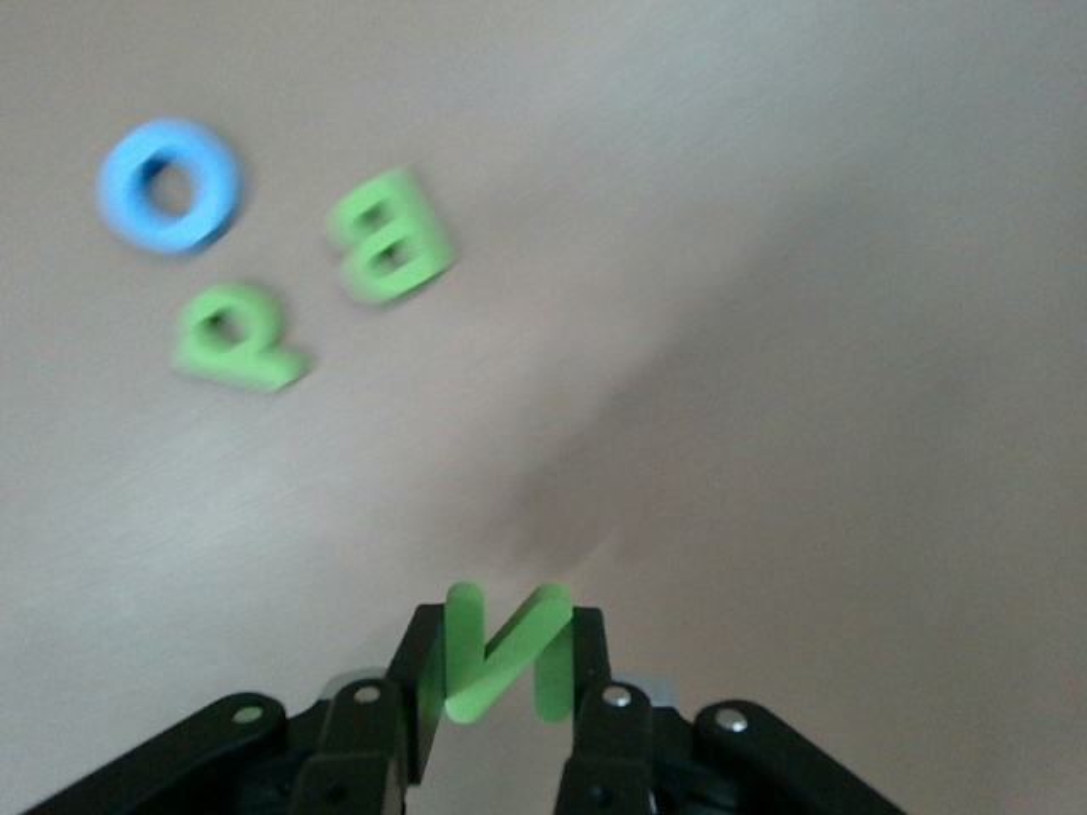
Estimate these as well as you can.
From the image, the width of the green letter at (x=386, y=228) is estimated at 3 cm.
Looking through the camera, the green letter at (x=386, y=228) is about 18 cm away.
